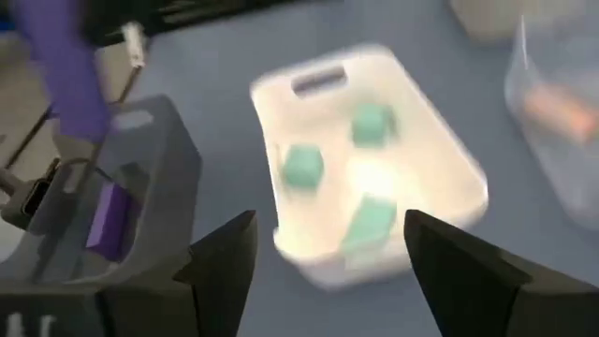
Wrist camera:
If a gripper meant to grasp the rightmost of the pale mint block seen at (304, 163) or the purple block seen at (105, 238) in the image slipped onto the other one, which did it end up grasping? the purple block
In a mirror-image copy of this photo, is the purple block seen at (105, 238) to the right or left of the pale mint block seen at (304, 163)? right
